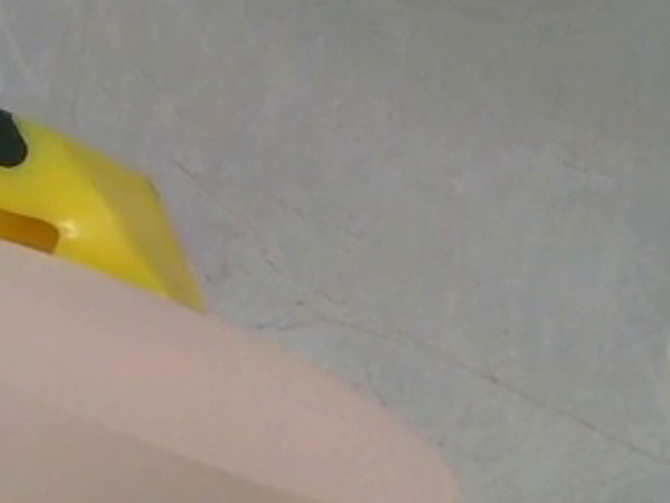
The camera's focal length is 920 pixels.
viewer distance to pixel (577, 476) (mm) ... 321
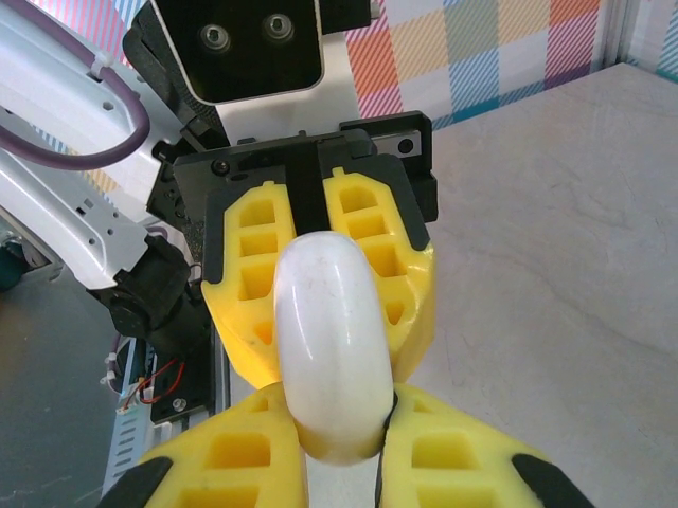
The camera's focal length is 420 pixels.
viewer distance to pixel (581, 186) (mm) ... 510
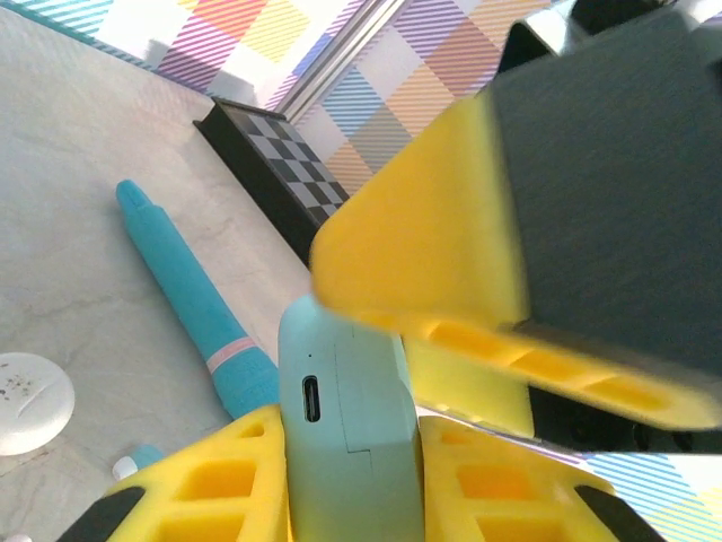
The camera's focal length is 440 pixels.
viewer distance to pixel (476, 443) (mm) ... 77
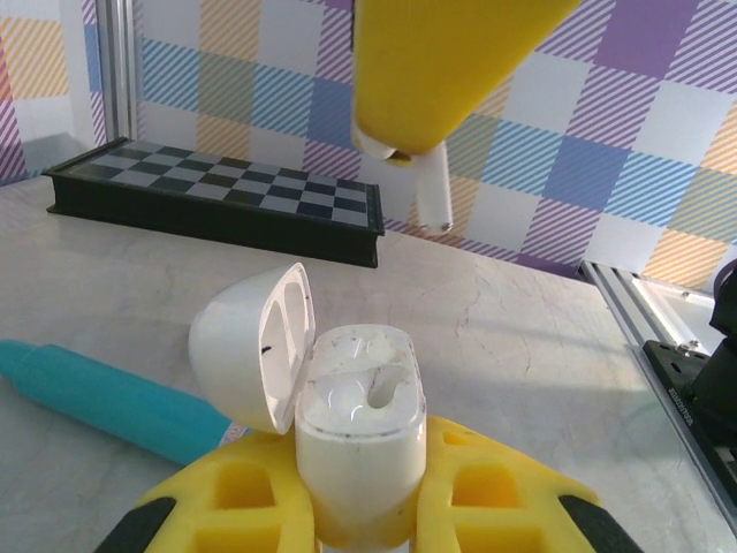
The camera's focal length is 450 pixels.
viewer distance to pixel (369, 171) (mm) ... 674
